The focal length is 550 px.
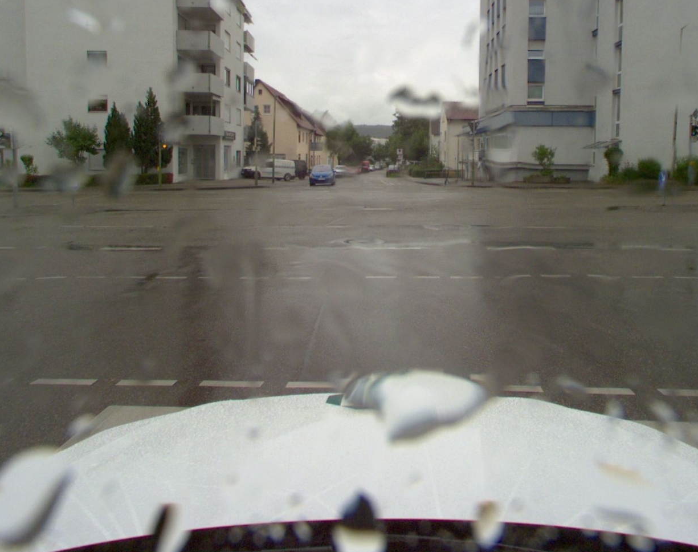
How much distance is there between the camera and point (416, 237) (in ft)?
45.5

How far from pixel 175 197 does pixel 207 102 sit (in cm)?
1575

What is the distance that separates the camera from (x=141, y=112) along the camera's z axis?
32683 millimetres

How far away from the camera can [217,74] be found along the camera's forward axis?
38228 millimetres

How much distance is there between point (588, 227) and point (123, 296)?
1215cm

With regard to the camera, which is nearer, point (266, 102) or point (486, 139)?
point (486, 139)

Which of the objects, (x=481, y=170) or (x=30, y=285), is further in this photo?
(x=481, y=170)

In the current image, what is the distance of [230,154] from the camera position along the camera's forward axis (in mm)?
43132

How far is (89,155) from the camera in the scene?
35.3 meters

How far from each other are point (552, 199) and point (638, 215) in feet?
17.8

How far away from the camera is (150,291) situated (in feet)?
27.8

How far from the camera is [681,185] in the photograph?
27143 millimetres

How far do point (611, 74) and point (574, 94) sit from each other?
3.43 m

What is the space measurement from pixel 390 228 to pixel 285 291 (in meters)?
7.79

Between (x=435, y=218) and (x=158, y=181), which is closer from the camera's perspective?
(x=435, y=218)

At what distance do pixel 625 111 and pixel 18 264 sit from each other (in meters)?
30.5

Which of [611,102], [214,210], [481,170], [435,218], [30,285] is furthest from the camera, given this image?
[481,170]

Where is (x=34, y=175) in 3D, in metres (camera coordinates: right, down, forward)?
(-17.72, -5.62, 31.19)

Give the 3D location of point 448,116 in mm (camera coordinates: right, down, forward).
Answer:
(13292, -21000, 71091)

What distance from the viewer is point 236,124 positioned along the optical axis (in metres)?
44.1

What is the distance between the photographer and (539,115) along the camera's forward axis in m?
35.2

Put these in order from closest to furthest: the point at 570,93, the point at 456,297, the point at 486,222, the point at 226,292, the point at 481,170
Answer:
the point at 456,297, the point at 226,292, the point at 486,222, the point at 570,93, the point at 481,170

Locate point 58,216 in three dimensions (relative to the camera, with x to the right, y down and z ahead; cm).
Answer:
(-1072, -223, 2064)
